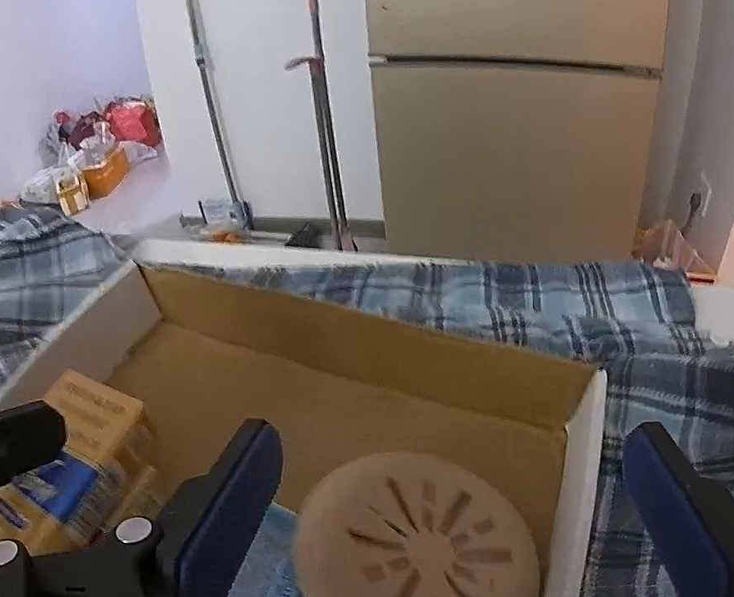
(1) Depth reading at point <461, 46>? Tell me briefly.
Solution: Somewhere near 0.78 m.
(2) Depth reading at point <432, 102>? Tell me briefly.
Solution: Somewhere near 0.86 m.
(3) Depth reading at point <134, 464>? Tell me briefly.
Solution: Somewhere near 0.18 m.
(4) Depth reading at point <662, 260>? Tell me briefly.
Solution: Somewhere near 1.10 m.
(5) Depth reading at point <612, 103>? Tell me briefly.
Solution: Somewhere near 0.76 m.
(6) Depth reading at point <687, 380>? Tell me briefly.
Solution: Somewhere near 0.19 m.
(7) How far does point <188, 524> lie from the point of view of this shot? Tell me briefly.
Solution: The depth is 0.08 m.
